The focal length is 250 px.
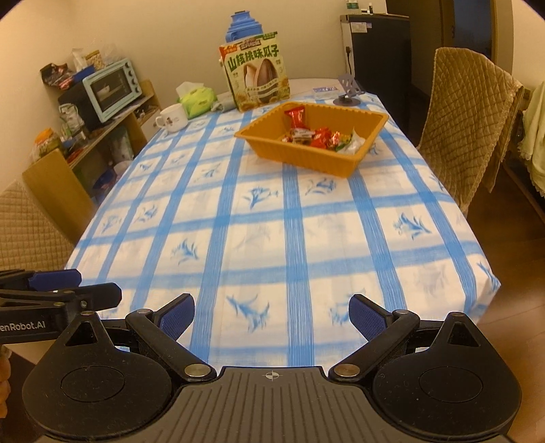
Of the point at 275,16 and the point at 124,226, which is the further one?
the point at 275,16

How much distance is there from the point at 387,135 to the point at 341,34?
1.041 metres

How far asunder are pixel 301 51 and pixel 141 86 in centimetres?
104.7

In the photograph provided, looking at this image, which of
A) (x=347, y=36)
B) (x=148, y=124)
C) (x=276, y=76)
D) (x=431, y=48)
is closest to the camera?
(x=276, y=76)

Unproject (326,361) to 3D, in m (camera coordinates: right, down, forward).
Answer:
(0.058, 0.136, 0.249)

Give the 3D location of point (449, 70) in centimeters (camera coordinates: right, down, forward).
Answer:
(66.9, -62.5, 63.6)

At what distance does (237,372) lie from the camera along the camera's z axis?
56mm

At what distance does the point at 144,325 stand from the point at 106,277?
1.361 ft

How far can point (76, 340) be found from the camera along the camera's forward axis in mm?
60

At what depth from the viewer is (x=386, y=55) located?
87.1 centimetres

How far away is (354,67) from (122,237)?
3.796ft

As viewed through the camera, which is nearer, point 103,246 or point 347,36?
point 103,246

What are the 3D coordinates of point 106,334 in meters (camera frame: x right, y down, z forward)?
(-0.053, 0.031, 0.064)

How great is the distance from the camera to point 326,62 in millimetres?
1204

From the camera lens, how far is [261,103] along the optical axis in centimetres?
77.9

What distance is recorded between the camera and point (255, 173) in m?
0.507

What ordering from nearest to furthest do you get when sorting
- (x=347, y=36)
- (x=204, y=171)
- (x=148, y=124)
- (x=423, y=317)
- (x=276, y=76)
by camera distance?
(x=423, y=317)
(x=204, y=171)
(x=276, y=76)
(x=347, y=36)
(x=148, y=124)

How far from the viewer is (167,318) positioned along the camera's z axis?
94 mm

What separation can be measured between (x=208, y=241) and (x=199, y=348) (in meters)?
0.177

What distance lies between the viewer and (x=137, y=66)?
3.986ft

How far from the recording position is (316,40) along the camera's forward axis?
43.58 inches

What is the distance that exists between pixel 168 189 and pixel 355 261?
0.430 m
